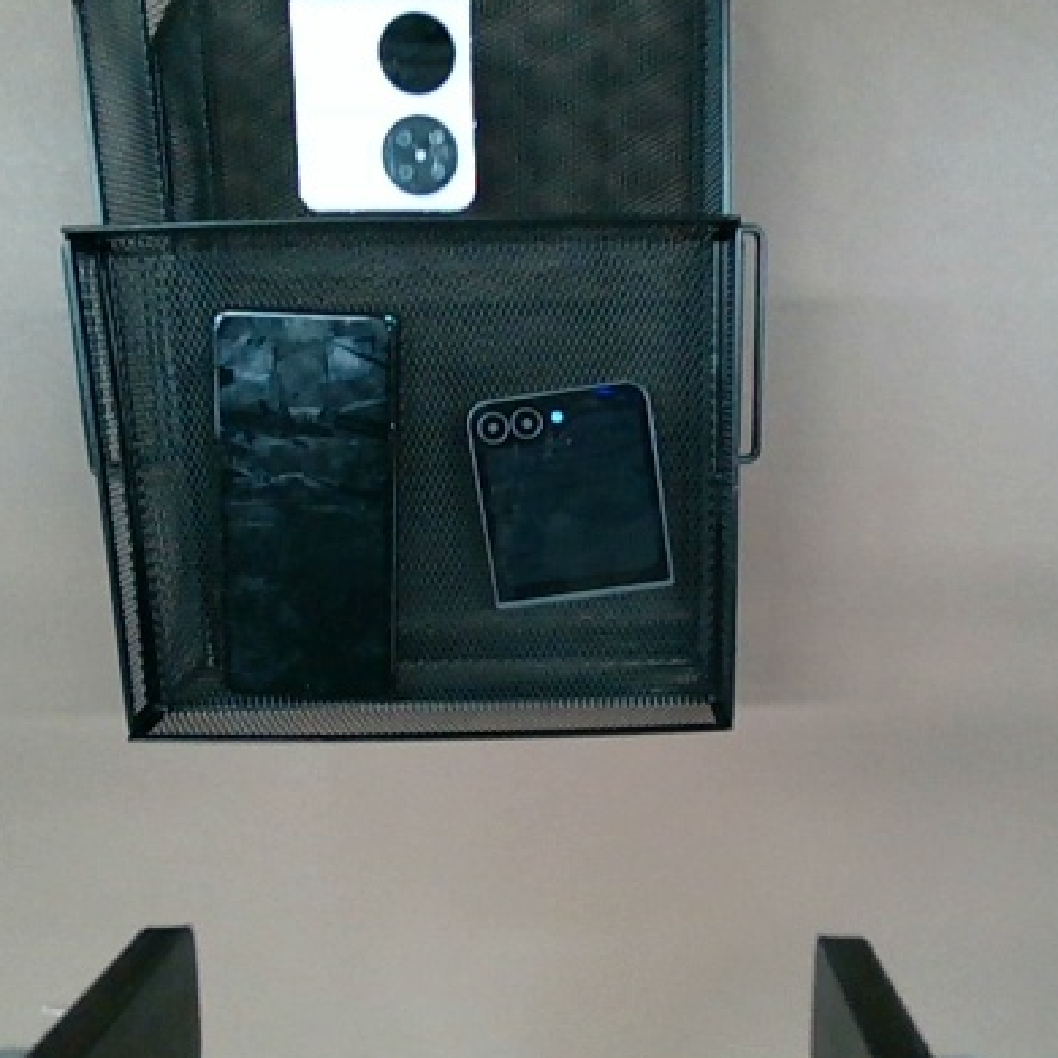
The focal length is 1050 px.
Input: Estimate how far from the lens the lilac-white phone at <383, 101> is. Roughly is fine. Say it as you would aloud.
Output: forty-three centimetres
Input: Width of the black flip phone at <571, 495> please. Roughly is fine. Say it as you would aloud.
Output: seven centimetres
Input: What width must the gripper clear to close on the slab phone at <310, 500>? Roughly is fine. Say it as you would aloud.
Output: seven centimetres
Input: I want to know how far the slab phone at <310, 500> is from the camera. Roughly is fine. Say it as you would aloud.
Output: forty-one centimetres
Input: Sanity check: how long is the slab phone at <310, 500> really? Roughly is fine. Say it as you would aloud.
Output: fifteen centimetres
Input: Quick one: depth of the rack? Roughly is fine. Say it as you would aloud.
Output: forty-one centimetres
